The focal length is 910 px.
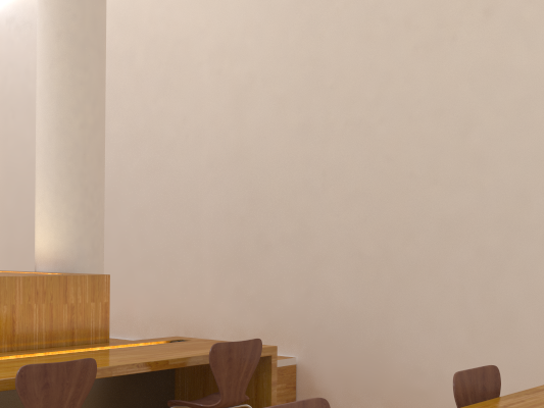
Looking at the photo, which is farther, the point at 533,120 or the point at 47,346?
the point at 533,120

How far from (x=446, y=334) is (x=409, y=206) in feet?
2.78

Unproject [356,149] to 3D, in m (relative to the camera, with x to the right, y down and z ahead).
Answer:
(0.57, -0.36, 6.17)

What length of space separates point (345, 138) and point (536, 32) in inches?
55.5

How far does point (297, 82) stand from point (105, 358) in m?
2.94

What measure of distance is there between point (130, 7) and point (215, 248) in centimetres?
222

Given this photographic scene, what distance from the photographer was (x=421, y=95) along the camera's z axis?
5901mm

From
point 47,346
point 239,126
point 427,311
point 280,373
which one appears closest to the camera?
point 47,346

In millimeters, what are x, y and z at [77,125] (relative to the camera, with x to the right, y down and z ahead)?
(-1176, -470, 5440)

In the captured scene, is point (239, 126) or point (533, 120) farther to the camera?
point (239, 126)

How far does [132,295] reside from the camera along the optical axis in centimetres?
742

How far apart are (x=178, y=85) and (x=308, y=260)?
1.87 meters

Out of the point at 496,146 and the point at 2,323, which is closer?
the point at 2,323

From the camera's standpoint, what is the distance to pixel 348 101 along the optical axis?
6230 millimetres

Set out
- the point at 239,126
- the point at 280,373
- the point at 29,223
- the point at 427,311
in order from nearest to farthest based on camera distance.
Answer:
1. the point at 427,311
2. the point at 280,373
3. the point at 239,126
4. the point at 29,223

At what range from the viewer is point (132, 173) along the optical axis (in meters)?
7.48

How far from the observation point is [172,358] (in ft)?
14.1

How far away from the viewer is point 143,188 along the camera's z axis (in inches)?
291

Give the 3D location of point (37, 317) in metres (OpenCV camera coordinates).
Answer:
(-1.22, 0.59, 4.60)

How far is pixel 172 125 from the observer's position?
722 cm

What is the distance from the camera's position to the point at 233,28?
6.88 m

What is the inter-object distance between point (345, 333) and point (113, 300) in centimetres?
231

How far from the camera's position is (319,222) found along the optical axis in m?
6.32
